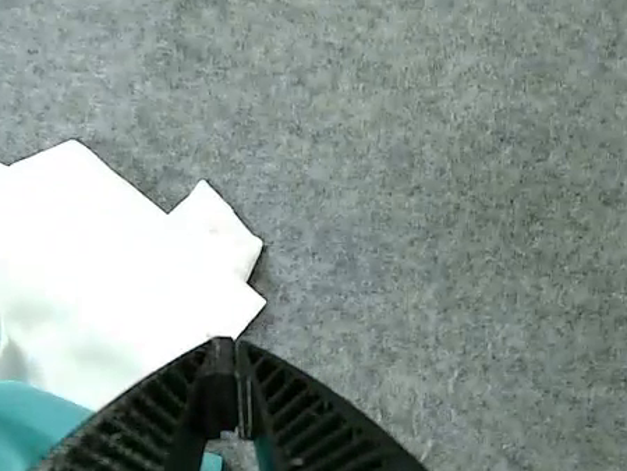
**Question:** Between the point at 213,378 and the white shirt at 68,259, what's closest to the camera?
A: the point at 213,378 B: the white shirt at 68,259
**Answer:** A

**Question:** Find the depth of the point at 569,257.
A: 0.273 m B: 0.141 m
**Answer:** A

**Question:** I want to know how far the point at 525,28 is from the camera.
A: 0.282 m B: 0.594 m C: 1.249 m D: 2.627 m
**Answer:** A

**Question:** What is the depth value of the point at 134,186?
A: 0.125 m B: 0.262 m C: 0.060 m D: 0.550 m
**Answer:** B

**Question:** what depth is the point at 163,296 at
A: 0.450 m B: 0.247 m C: 0.819 m
**Answer:** B

